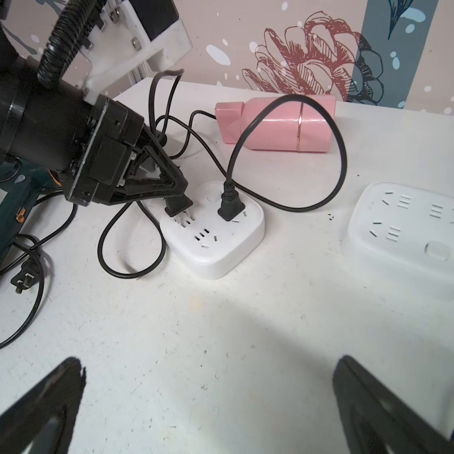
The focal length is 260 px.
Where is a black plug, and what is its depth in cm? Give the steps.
Position in the image: (232, 205)
Opposite edges: (228, 221), (235, 189)
Size in the image = sqrt((235 - 228)^2 + (221 - 189)^2) = 33 px
Actual size: about 3.2 cm
Distance from the camera = focal length * actual size / size in the image = 260 * 3.2 / 33 = 25.2 cm
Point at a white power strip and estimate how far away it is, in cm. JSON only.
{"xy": [212, 243], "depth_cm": 25.4}
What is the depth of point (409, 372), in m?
0.186
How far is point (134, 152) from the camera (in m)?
0.191
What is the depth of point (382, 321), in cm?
21.1
